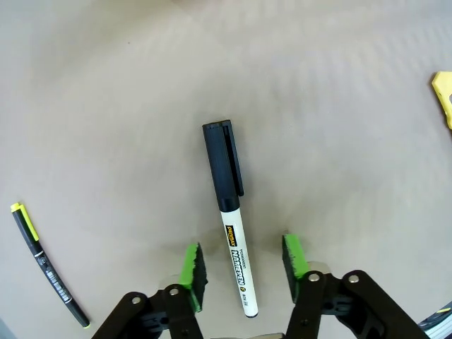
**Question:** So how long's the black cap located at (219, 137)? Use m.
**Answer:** Physically, the black cap located at (219, 137) is about 0.050 metres in length.

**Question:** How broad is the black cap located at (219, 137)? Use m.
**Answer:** To grasp the black cap located at (219, 137), the gripper must open about 0.015 metres.

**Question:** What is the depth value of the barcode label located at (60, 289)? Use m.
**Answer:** The estimated depth of the barcode label located at (60, 289) from the camera is 0.181 metres.

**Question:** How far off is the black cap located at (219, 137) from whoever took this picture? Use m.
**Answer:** The camera depth at the black cap located at (219, 137) is 0.135 metres.

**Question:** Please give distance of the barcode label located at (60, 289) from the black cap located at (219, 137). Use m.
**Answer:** The Euclidean distance from the barcode label located at (60, 289) to the black cap located at (219, 137) measures 0.199 metres.

